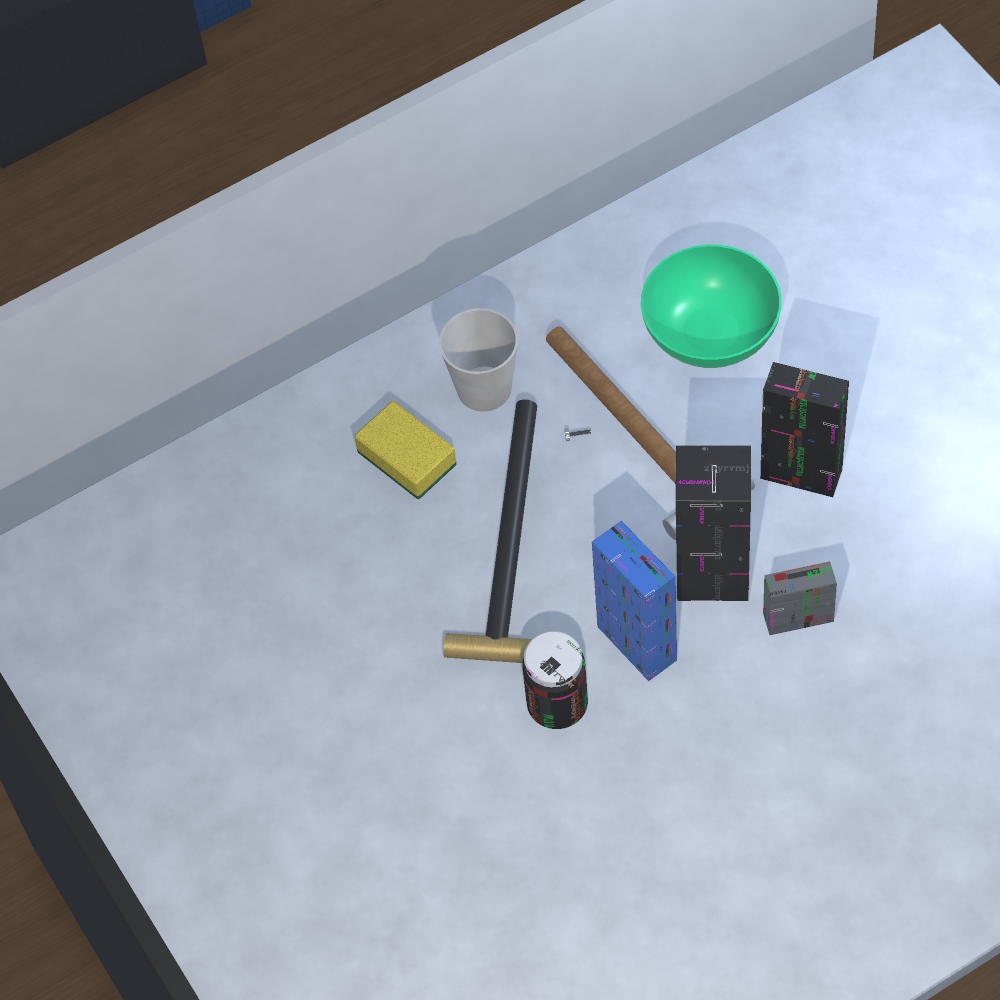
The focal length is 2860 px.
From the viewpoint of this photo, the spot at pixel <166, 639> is 3.16 m away.
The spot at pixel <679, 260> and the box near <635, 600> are 0.53 m apart.
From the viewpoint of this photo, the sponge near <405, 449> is 3.23 m away.
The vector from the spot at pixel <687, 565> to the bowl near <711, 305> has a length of 0.40 m.
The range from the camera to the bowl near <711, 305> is 3.35 m.
